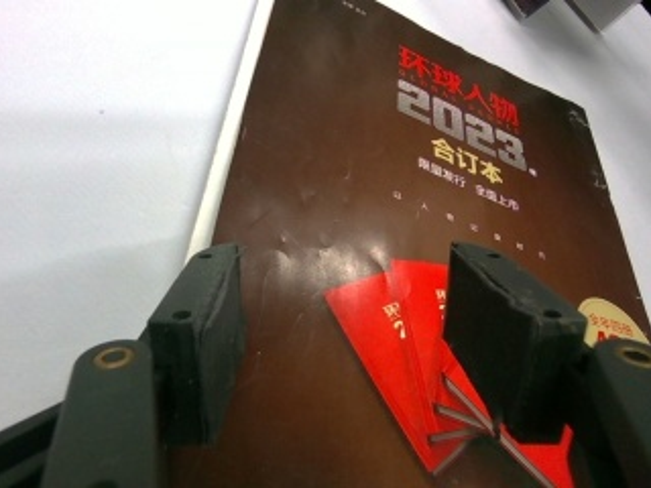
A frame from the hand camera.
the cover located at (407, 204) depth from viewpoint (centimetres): 17.7
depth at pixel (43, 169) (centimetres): 12.3
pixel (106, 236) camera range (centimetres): 12.3
